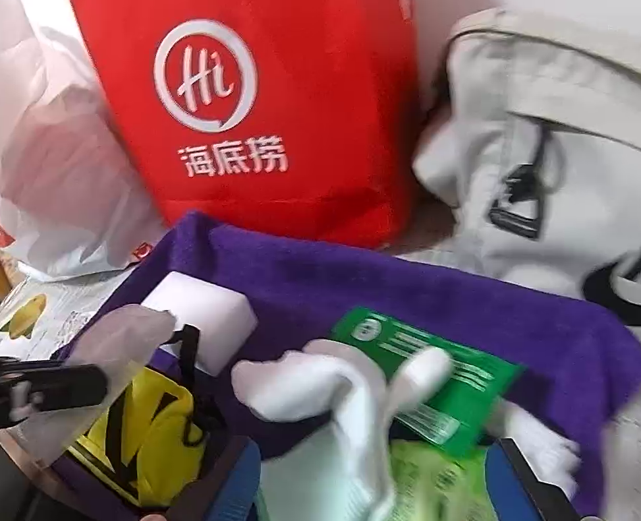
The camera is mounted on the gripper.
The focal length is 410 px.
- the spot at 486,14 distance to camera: 181 mm.
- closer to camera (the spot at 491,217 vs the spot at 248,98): The spot at 491,217.
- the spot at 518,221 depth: 200 mm.
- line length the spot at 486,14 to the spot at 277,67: 123 mm.
